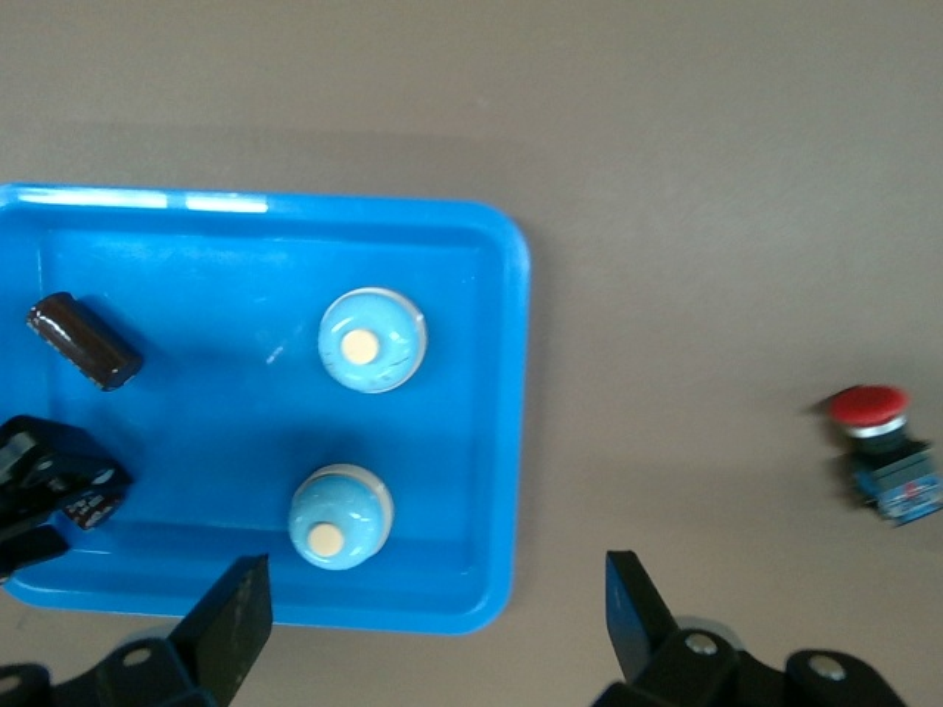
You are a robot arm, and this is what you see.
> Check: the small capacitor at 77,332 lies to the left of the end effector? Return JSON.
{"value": true}
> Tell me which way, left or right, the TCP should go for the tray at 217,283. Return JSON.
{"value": "left"}
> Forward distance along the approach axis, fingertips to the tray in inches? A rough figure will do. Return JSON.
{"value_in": 8}
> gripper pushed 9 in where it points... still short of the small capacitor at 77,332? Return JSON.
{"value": false}
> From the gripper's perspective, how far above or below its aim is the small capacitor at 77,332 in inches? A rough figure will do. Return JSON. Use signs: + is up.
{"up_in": 2}
